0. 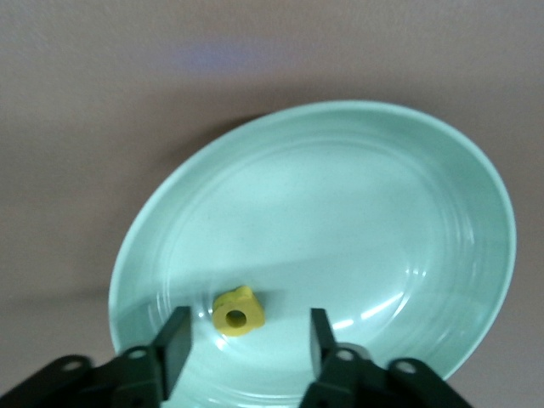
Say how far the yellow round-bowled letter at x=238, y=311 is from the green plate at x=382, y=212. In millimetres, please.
Roughly 90 mm

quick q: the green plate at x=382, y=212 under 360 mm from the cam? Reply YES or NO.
YES

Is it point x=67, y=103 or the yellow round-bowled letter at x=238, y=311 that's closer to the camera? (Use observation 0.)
Point x=67, y=103

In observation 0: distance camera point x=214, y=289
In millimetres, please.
Roughly 166 mm

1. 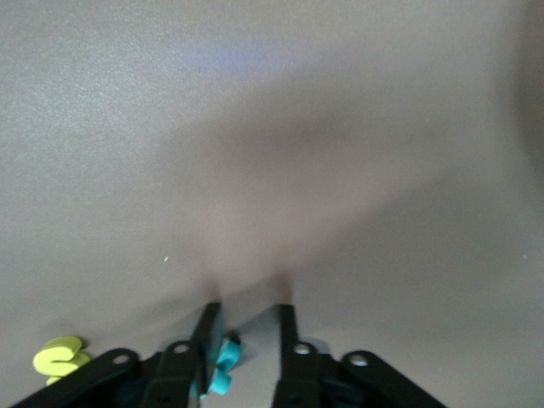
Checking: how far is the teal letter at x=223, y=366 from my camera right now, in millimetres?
Roughly 155 mm

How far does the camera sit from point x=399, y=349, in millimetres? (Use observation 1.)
Roughly 169 mm

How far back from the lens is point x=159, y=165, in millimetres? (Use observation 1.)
Roughly 138 mm

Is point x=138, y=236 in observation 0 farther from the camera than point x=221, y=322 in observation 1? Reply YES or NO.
NO

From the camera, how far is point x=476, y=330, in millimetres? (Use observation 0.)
Roughly 186 mm

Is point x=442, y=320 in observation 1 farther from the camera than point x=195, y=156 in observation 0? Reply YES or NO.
YES

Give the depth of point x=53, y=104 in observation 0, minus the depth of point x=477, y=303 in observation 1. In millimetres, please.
-36 mm

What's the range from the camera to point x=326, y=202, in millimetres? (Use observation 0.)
Roughly 157 mm

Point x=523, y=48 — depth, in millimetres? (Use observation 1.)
Roughly 132 mm

